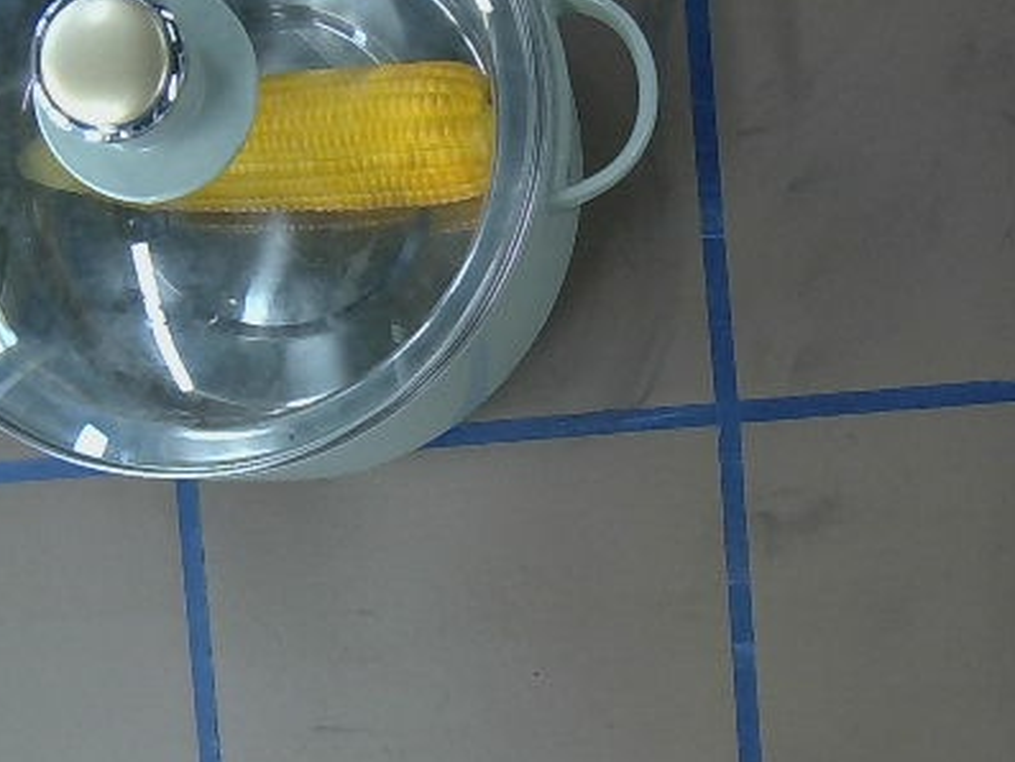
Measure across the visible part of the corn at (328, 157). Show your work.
Real size ≈ 5.0 cm
Opposite edges: (323, 70), (332, 211)
Apparent size = √((332 - 323)² + (211 - 70)²) = 141 px
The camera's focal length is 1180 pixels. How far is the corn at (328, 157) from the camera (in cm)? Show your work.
Distance = focal length · real size / apparent size = 1180 · 5.0 / 141 = 41.8 cm
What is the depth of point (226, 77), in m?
0.35
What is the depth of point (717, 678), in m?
0.52
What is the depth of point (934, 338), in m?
0.51
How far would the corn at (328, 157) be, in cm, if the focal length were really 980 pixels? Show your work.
Distance = focal length · real size / apparent size = 980 · 5.0 / 141 = 34.8 cm
